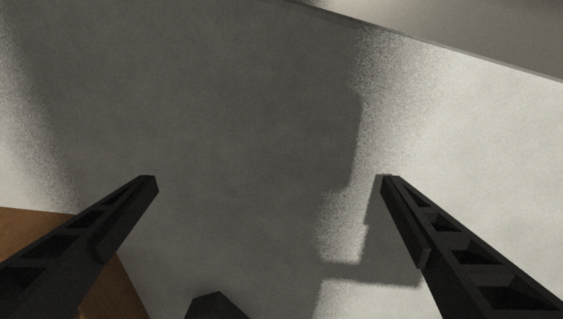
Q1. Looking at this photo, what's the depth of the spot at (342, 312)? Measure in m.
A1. It's 0.181 meters away.

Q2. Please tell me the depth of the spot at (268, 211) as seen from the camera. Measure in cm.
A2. Approximately 14.3 centimeters.

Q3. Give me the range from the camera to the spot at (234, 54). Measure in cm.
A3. It's roughly 10.3 centimeters from the lens.

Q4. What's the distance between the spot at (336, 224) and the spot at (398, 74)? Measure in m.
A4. approx 0.079 meters

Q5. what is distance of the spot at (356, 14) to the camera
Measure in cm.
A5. That's 82.8 centimeters.

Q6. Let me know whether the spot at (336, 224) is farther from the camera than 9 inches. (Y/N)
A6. N

